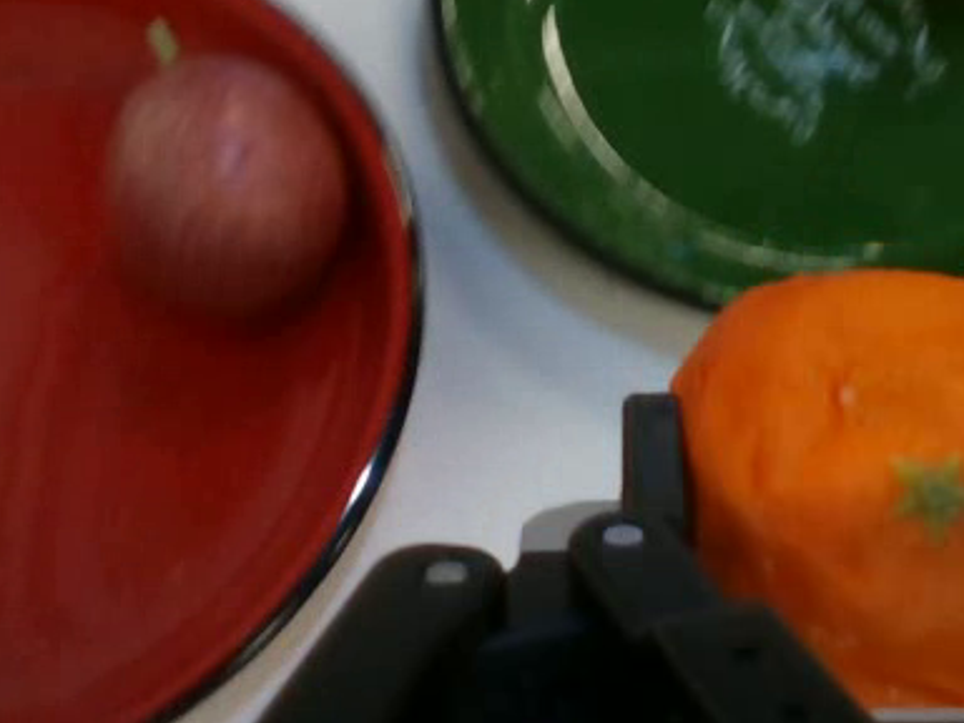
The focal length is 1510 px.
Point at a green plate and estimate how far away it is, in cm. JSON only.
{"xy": [729, 99], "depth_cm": 44.1}
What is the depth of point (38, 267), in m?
0.417
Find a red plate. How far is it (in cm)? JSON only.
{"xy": [76, 493], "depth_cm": 39.0}
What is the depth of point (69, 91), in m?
0.438
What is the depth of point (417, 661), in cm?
11.7
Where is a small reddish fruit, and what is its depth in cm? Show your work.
Position in the image: (227, 174)
Edges: (228, 56), (228, 317)
Span in the image = 317 - 56 = 261 px
True span: about 6.7 cm
Distance from the camera = focal length * true span / span in the image = 1510 * 6.7 / 261 = 38.8 cm
